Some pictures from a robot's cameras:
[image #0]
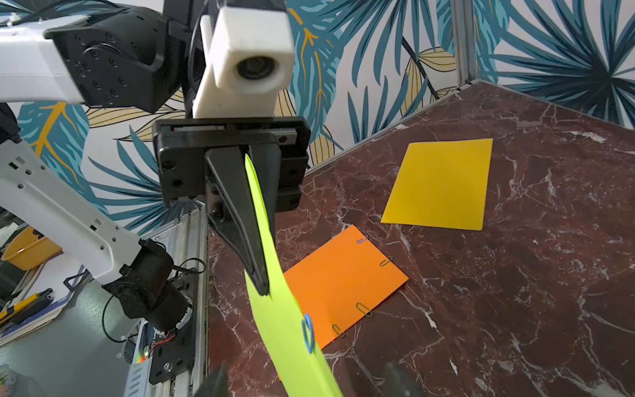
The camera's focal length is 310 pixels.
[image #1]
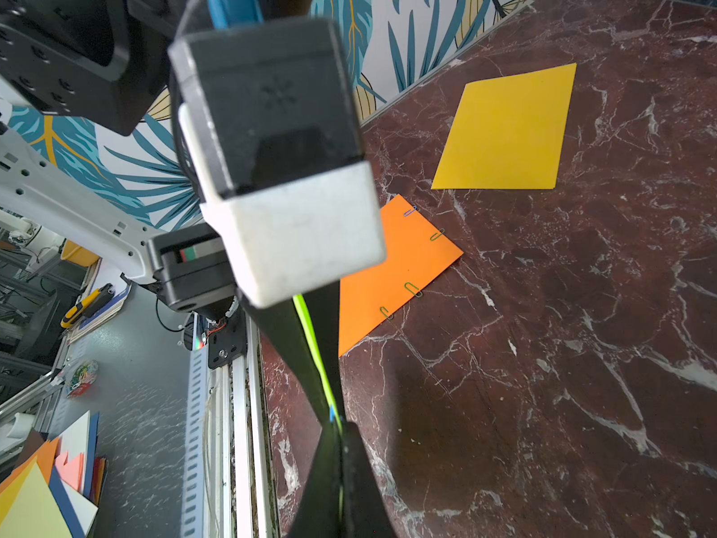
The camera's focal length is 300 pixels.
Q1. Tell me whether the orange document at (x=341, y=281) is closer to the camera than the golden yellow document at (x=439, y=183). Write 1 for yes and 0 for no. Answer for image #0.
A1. 1

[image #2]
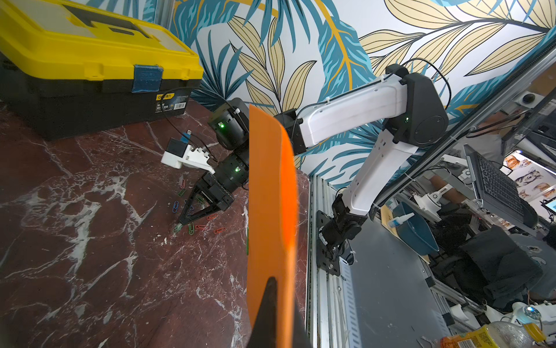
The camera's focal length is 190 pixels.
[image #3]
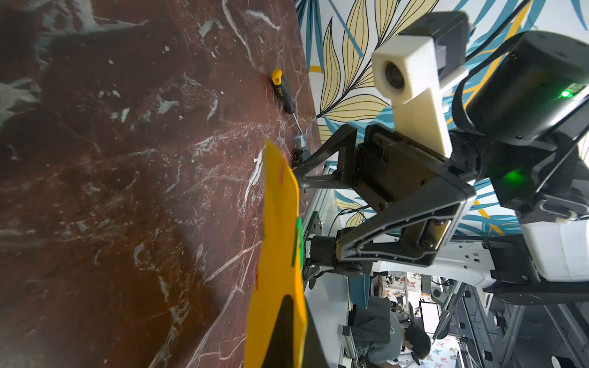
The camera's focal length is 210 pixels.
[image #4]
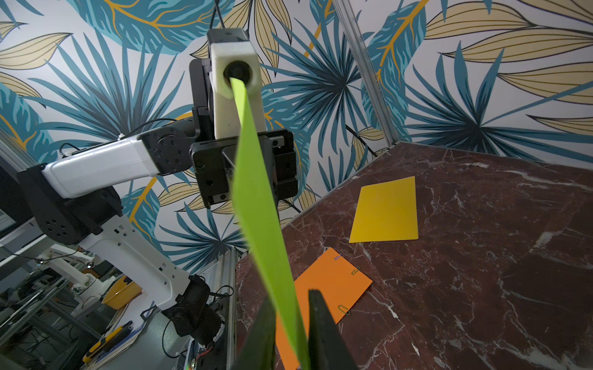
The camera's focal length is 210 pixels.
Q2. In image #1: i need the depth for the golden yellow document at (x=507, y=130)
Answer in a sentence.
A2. It's 0.442 metres away.

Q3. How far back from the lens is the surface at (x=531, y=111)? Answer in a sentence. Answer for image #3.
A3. The surface at (x=531, y=111) sits about 0.156 metres away.

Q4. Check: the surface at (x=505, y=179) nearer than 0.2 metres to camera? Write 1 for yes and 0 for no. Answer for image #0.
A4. 0

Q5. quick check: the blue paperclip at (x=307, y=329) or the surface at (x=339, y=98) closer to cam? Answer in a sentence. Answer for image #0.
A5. The blue paperclip at (x=307, y=329) is the nearer one.

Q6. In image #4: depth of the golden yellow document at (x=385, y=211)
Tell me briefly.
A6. Somewhere near 0.522 metres.

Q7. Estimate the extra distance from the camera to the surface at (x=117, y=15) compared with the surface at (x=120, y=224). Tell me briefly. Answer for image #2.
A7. Roughly 0.114 metres.

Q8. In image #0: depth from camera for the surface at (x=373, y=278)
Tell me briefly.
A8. Depth: 0.450 metres.

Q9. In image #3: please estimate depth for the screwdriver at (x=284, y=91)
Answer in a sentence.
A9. I'd estimate 0.392 metres.

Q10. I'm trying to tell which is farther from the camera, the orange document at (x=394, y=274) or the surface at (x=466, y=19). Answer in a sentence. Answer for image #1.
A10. The more distant is the surface at (x=466, y=19).

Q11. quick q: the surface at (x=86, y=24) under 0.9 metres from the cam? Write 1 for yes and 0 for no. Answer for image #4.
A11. 1

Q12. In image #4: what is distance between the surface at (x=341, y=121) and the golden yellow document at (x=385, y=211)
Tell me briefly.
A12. Best guess: 0.376 metres.

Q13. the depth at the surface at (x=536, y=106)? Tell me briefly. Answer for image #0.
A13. 0.598 metres from the camera.

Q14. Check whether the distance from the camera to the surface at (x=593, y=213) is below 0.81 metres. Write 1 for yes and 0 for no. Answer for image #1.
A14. 1

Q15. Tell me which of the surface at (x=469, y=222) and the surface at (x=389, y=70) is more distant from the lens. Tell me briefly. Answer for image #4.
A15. The surface at (x=389, y=70).

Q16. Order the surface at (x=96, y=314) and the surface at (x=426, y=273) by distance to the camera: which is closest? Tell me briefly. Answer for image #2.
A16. The surface at (x=96, y=314).

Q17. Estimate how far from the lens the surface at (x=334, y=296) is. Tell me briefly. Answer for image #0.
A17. Close to 0.453 metres.

